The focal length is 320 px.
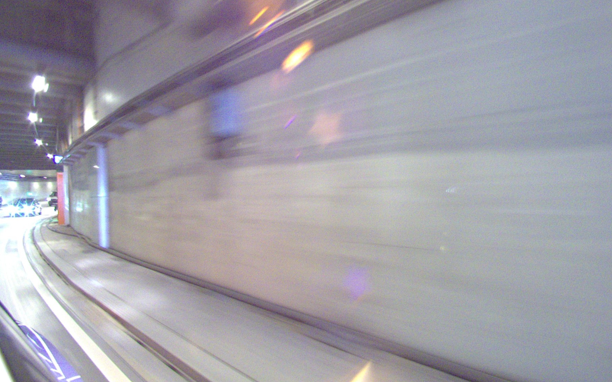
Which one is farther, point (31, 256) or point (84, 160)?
point (84, 160)

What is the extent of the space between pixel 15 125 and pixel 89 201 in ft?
34.9

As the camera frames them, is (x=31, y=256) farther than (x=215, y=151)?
Yes

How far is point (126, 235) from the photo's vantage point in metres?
7.40

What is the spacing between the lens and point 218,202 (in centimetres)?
467

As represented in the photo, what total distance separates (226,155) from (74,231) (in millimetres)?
12759

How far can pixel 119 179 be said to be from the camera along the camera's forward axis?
786cm

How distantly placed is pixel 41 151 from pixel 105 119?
73.3 feet

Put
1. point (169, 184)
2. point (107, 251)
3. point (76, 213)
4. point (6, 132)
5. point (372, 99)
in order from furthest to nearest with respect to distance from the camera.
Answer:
point (6, 132) → point (76, 213) → point (107, 251) → point (169, 184) → point (372, 99)

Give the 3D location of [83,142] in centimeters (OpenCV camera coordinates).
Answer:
(-690, -146, 992)

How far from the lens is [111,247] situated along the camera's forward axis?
8.56 m

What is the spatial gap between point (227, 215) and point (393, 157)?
102 inches

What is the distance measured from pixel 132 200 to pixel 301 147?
5.26 metres

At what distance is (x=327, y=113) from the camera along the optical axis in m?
3.30

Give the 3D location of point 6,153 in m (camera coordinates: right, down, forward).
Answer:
(-23.78, -2.90, 25.37)

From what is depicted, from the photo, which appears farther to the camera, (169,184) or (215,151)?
(169,184)

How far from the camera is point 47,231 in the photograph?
46.3 ft

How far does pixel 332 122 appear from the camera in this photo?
327 centimetres

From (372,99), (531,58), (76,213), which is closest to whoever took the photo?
(531,58)

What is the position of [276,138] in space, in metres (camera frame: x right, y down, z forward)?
(-0.35, -0.61, 3.82)

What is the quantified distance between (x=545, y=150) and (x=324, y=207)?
189cm

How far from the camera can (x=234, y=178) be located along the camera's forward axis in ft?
14.5

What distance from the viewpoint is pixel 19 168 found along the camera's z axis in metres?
38.6
